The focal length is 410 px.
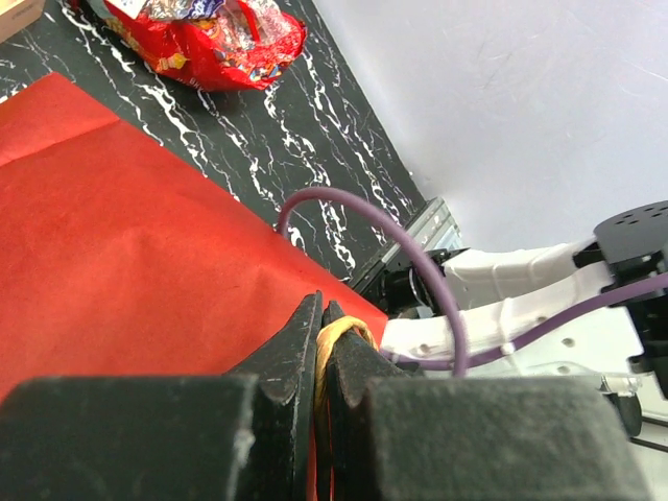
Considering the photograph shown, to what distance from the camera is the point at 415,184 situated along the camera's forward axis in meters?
0.798

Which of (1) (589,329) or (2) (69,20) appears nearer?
(1) (589,329)

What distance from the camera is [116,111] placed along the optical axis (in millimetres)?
407

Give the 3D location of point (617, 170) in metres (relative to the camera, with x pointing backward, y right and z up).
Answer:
(-0.635, 0.457, 0.130)

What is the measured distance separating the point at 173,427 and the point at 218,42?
0.498m

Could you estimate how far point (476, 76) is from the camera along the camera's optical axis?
672 mm

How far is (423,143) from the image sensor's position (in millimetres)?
780

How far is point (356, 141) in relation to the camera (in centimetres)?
68.4

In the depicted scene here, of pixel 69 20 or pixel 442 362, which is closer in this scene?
pixel 442 362

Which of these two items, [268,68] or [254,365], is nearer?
[254,365]

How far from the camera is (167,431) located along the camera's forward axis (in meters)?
0.030

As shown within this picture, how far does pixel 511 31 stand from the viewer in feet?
2.018

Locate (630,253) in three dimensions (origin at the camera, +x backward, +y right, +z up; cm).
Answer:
(-23.7, 17.9, 0.0)

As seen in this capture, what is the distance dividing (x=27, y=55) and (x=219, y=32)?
189mm

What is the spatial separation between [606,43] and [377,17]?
0.356 meters

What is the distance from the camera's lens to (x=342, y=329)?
0.108 metres

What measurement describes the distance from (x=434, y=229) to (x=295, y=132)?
34.4 cm
